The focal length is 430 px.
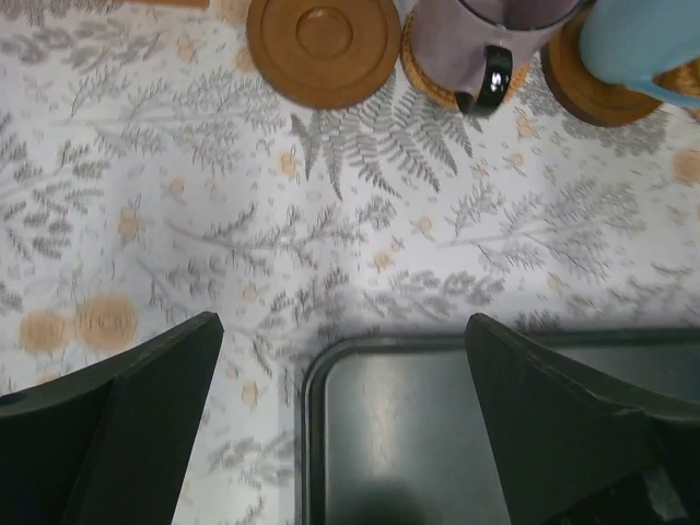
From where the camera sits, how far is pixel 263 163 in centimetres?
30.0

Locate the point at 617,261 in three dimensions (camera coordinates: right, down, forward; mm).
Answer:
(204, -5, 325)

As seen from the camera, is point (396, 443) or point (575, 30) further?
point (575, 30)

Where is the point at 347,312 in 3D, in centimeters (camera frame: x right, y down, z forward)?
(-0.4, 3.1, 30.1)

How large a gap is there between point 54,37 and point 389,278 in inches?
11.24

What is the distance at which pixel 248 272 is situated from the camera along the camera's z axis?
295 mm

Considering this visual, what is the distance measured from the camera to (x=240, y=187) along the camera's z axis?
29.7 centimetres

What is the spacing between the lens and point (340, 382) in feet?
0.971

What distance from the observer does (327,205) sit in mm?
303

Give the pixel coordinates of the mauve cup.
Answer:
[498,22]

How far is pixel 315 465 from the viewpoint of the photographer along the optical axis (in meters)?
0.281

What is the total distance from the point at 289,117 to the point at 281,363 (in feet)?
0.571

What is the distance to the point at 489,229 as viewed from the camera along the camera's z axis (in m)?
0.315

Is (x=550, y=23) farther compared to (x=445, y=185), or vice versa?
(x=445, y=185)

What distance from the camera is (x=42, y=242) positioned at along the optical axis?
281mm

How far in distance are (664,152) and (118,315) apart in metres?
0.428

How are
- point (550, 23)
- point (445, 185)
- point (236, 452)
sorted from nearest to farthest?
1. point (550, 23)
2. point (236, 452)
3. point (445, 185)

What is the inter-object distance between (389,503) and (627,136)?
0.332 metres
